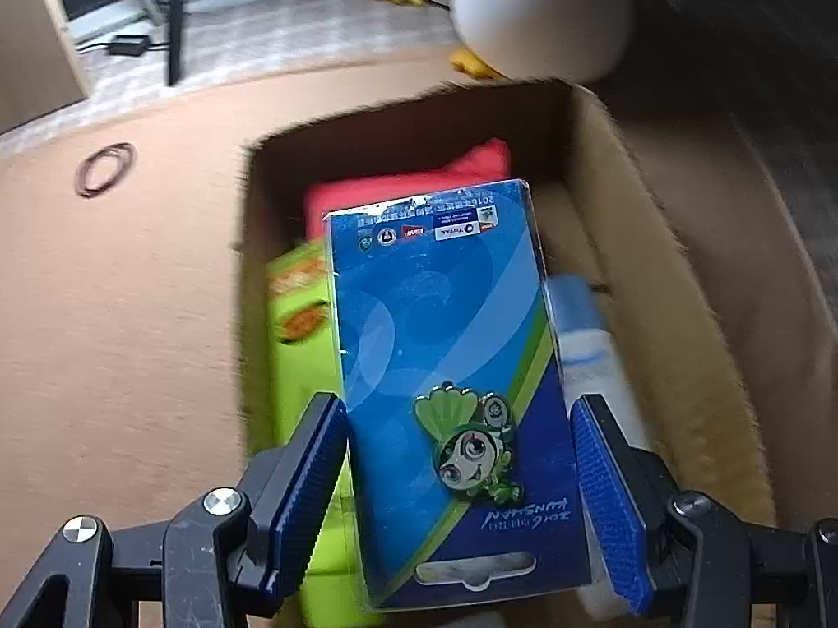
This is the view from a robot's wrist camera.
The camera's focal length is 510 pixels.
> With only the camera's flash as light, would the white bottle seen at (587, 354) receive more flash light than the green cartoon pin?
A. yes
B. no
B
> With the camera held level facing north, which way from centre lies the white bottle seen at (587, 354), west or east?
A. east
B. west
A
